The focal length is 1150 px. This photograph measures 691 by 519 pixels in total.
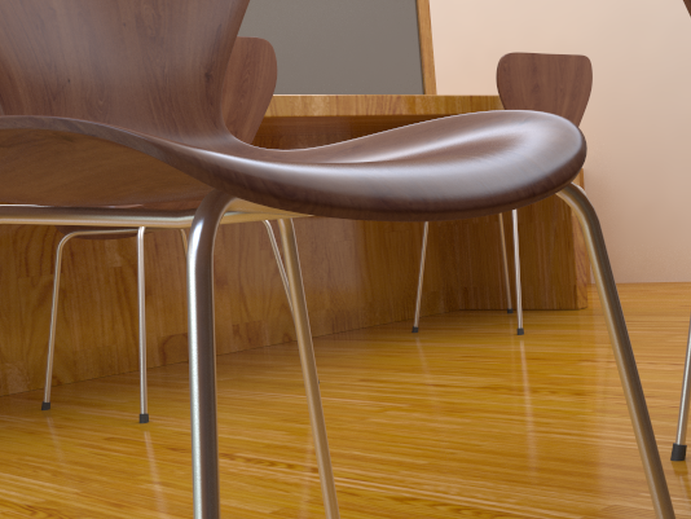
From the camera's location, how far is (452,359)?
2.49m

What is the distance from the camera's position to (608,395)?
188 centimetres

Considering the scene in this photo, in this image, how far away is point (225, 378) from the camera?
2.51m

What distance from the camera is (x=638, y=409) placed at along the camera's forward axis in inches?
28.6

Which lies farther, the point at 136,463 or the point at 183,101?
the point at 136,463

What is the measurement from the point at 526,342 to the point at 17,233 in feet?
3.89

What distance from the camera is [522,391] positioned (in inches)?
78.3

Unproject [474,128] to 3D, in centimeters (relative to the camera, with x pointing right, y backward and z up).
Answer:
(9, -81, 9)

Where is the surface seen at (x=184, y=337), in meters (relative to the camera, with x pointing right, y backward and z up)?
(-0.41, -2.89, -0.20)

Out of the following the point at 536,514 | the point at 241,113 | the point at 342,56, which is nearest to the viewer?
the point at 536,514

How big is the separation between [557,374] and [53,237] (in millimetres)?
1216

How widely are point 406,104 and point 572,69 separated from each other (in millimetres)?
476

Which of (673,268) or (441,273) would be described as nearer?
(441,273)

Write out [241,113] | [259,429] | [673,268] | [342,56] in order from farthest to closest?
[673,268] → [342,56] → [241,113] → [259,429]

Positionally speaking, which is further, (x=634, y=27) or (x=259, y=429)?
(x=634, y=27)

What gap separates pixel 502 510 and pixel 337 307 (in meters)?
2.03

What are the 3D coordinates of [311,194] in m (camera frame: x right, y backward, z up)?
(-0.02, -0.54, 0.03)

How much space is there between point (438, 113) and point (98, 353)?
40.2 inches

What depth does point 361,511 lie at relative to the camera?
50.6 inches

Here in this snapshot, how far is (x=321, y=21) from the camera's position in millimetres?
3306

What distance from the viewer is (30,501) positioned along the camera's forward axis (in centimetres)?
149

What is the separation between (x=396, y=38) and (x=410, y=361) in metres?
1.35

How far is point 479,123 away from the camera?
81cm
